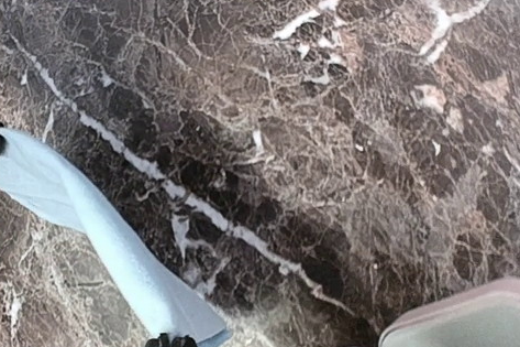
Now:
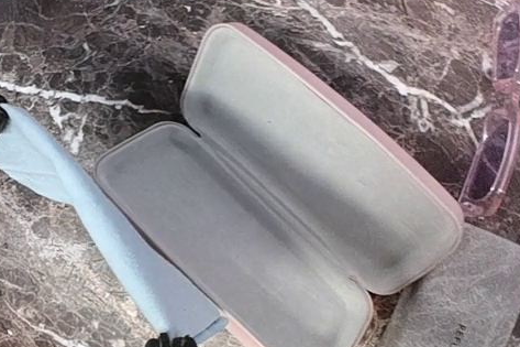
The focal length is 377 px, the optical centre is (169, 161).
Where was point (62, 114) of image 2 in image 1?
[190, 236]
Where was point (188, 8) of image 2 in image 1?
[437, 148]
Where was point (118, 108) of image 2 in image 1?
[282, 272]
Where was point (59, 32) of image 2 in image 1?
[218, 89]
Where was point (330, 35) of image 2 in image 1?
out of view
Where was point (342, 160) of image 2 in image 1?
out of view
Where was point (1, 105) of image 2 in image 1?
moved
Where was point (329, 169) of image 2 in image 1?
out of view
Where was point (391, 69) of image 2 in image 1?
out of view
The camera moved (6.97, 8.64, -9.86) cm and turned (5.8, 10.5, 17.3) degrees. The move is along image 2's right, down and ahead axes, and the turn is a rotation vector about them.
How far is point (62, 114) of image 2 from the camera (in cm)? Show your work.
Same point in image 1: (190, 236)
Lens distortion: small
Without the rotation = (190, 236) rotated by (-5.8, -10.5, -17.3) degrees = (149, 277)
Disparity in y = 277 - 114 = 163 px
Pixels from centre = 277 - 161 = 116 px
Depth = (focal length * move down - pixels from centre * move ahead) / disparity = (377 * 8.64 - 116 * (-9.86)) / 163 = (3257.28 - (-1143.76)) / 163 = 4401.04 / 163 = 27.0 cm
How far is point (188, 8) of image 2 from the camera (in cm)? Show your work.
Same point in image 1: (437, 148)
Lens distortion: too large to triangulate
Depth by eye ~ 25.1 cm
